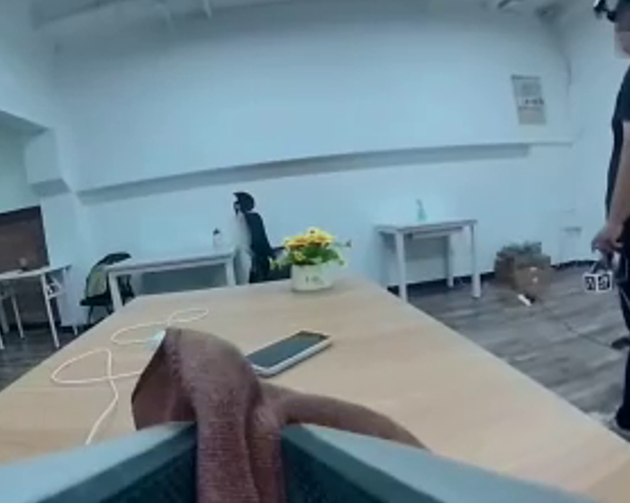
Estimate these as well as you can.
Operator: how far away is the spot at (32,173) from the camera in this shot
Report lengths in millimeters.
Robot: I'd say 2583 millimeters.
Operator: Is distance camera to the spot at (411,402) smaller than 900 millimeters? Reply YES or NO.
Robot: YES
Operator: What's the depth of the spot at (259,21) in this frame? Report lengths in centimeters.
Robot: It's roughly 296.2 centimeters from the lens.
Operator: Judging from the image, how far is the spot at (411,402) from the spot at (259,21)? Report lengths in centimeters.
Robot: Around 358.9 centimeters, point to point.
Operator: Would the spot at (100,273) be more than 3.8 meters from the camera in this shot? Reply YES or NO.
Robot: NO
